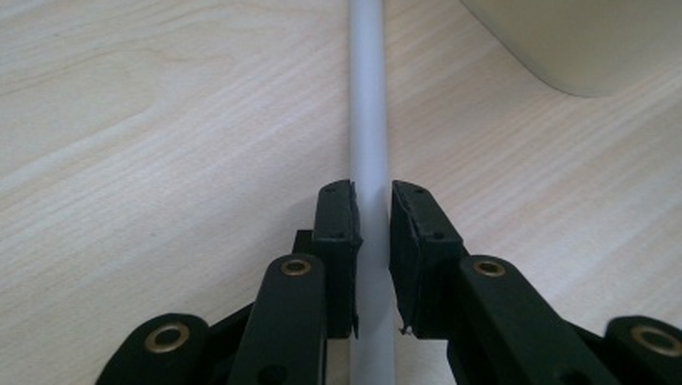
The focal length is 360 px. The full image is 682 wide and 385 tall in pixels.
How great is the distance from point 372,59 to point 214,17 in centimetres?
6.8

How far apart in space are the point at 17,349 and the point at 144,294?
3.5 centimetres

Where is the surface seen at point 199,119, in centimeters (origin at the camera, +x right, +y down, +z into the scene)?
(-4.8, -2.5, 12.3)

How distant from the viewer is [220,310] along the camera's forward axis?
10.5 centimetres

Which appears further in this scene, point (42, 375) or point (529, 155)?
point (529, 155)

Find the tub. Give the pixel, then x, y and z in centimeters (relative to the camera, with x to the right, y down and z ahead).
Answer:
(572, 37), at (7.2, -4.8, 11.2)

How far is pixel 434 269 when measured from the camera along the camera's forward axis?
0.07m

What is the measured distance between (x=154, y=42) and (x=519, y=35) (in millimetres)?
132

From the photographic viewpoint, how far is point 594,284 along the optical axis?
111 millimetres

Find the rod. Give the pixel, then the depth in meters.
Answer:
(369,120), 0.100 meters

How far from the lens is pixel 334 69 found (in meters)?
0.13

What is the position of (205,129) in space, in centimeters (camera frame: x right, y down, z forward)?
(-4.6, -2.1, 12.2)

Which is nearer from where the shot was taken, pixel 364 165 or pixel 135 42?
pixel 364 165

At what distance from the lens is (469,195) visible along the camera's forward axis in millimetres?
119

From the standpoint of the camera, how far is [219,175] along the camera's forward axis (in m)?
0.12

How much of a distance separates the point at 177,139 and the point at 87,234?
4.0 centimetres

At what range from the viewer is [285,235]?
11.2 centimetres

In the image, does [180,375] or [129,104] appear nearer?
[180,375]

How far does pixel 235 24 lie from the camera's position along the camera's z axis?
0.14m
